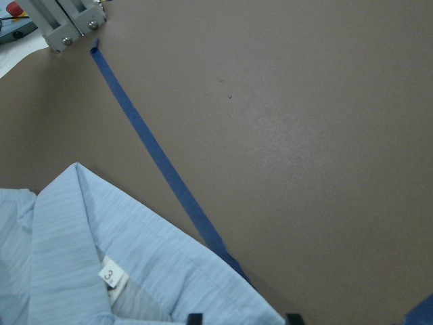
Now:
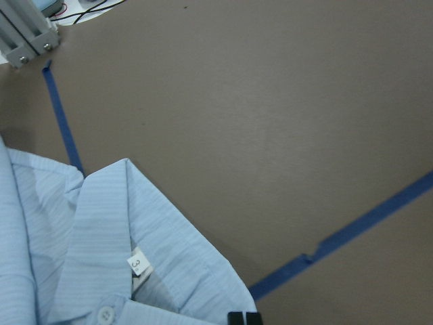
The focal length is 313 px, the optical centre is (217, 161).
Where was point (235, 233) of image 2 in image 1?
[397, 216]
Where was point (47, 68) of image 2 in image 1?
[96, 48]
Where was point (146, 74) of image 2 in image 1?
[218, 41]
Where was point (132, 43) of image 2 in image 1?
[192, 11]
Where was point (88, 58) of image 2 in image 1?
[142, 32]
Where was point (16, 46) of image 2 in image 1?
[59, 24]
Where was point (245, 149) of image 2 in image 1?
[375, 111]
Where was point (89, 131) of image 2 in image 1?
[162, 110]
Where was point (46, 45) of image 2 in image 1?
[91, 23]
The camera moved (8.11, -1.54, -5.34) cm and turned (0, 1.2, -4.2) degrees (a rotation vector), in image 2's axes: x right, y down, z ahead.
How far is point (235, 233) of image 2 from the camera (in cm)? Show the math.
Match in image 1: (397, 216)
Lens distortion: small
Corrected for the turn = (397, 216) rotated by (0, -1.2, 4.2) degrees = (384, 228)
Shift in x = 384 - 235 = 149 px
Pixels from centre = 384 - 217 = 167 px
Depth = (focal length * move right - pixels from centre * move ahead) / shift = (313 * 8.11 - 167 * (-5.34)) / 149 = (2538.43 - (-891.78)) / 149 = 3430.21 / 149 = 23.0 cm
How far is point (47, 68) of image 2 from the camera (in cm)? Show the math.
Match in image 1: (96, 48)
Lens distortion: small
Corrected for the turn = (96, 48) rotated by (0, -1.2, 4.2) degrees = (97, 38)
Shift in x = 97 - 47 = 50 px
Pixels from centre = 97 - 217 = -120 px
Depth = (focal length * move right - pixels from centre * move ahead) / shift = (313 * 8.11 - (-120) * (-5.34)) / 50 = (2538.43 - 640.8) / 50 = 1897.63 / 50 = 38.0 cm
